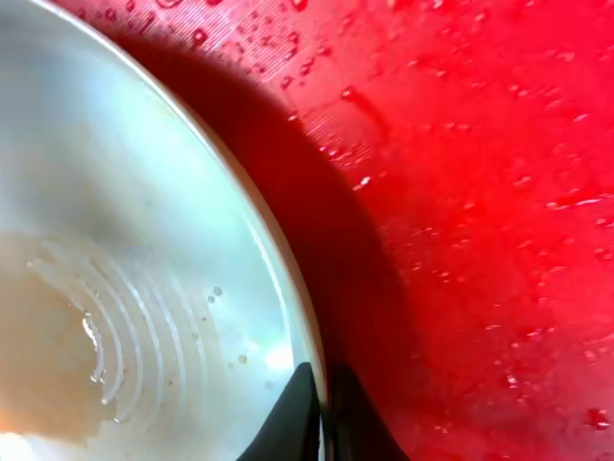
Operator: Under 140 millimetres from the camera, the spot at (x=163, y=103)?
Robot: yep
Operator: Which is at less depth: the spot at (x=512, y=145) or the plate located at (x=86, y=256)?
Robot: the spot at (x=512, y=145)
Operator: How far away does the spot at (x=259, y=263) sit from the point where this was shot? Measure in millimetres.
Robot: 92 millimetres
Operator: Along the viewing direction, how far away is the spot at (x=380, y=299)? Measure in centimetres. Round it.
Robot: 9 centimetres
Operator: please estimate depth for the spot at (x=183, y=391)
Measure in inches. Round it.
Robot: 4 inches
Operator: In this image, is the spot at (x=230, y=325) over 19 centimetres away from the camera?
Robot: nope
